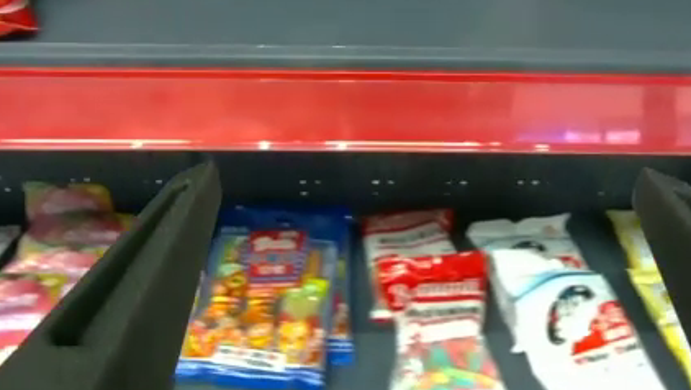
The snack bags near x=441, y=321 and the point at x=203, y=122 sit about 38 centimetres from each other.
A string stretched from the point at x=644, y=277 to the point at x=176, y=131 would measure 56 centimetres.
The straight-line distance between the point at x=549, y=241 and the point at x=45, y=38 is 56 centimetres.
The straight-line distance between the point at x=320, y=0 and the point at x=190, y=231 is 23 centimetres.
